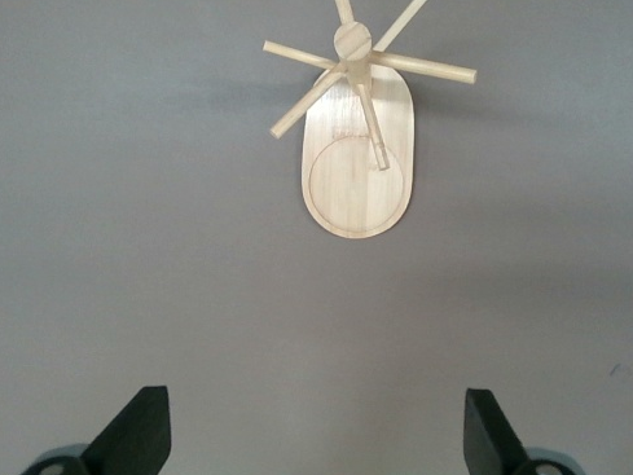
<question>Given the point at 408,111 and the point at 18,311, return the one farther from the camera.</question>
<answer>The point at 18,311.</answer>
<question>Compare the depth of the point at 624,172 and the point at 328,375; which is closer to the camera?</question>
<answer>The point at 624,172.</answer>
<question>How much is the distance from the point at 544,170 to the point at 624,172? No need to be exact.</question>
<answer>4 in.</answer>
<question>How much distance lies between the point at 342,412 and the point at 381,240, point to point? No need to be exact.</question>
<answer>10 in.</answer>
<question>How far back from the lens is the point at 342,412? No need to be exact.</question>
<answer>27 in.</answer>
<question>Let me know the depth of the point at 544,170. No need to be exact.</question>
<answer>24 in.</answer>
